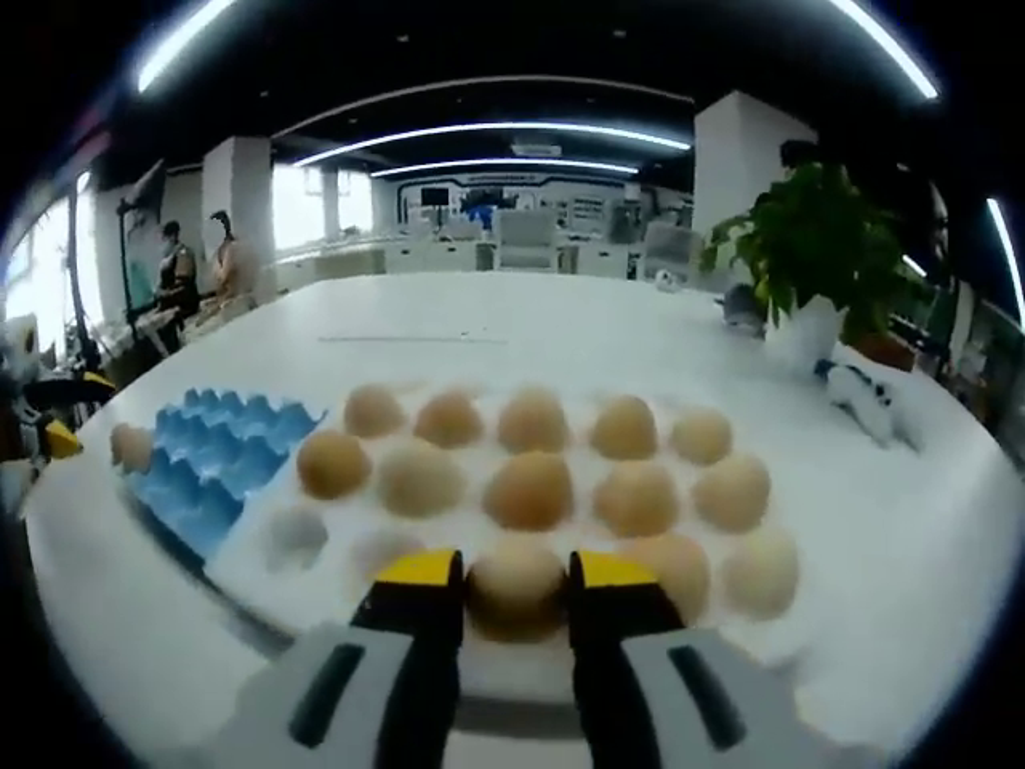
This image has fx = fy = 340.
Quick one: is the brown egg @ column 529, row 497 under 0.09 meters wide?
Yes

